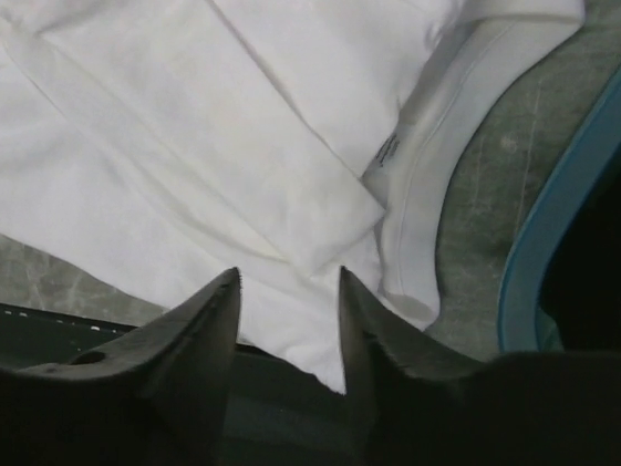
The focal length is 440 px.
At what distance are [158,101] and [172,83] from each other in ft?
0.040

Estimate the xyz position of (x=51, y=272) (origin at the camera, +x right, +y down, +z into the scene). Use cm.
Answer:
(-16.6, 2.5, 27.3)

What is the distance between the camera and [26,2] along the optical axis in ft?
0.712

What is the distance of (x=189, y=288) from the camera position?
260 millimetres

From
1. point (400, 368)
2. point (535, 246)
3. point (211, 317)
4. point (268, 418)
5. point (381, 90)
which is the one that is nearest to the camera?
point (400, 368)

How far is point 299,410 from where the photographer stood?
0.274 metres

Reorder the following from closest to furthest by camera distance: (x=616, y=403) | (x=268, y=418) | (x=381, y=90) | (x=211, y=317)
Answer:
(x=616, y=403) < (x=211, y=317) < (x=381, y=90) < (x=268, y=418)

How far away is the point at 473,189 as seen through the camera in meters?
0.220

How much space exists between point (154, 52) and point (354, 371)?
0.197 m

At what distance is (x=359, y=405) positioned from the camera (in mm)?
89

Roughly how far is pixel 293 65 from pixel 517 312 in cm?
14.9

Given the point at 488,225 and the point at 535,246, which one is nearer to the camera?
the point at 535,246

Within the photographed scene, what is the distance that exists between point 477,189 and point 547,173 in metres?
0.033

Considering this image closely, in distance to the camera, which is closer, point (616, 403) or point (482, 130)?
point (616, 403)

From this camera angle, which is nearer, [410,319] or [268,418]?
[410,319]

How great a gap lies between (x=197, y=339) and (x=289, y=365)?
18.7 centimetres

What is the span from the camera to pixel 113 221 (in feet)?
0.824

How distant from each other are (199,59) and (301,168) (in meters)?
0.076

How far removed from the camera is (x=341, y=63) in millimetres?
210

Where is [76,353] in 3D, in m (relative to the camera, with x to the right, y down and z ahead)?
(-0.156, 0.081, 0.287)

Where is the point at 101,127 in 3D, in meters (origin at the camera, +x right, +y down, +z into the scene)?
(-0.115, -0.058, 0.235)

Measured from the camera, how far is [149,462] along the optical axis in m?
0.067

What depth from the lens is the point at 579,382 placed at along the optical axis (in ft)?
0.107
